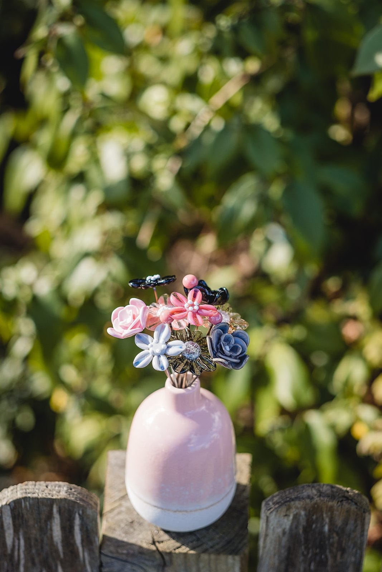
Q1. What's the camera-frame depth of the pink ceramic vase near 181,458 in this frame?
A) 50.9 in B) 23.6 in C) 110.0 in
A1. B

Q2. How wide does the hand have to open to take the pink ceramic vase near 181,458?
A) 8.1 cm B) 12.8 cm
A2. A

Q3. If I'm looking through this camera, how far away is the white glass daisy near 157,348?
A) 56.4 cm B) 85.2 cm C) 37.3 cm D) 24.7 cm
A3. A

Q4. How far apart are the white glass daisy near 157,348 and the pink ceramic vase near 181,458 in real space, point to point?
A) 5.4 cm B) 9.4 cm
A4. B

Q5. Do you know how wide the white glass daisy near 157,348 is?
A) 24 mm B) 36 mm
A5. B

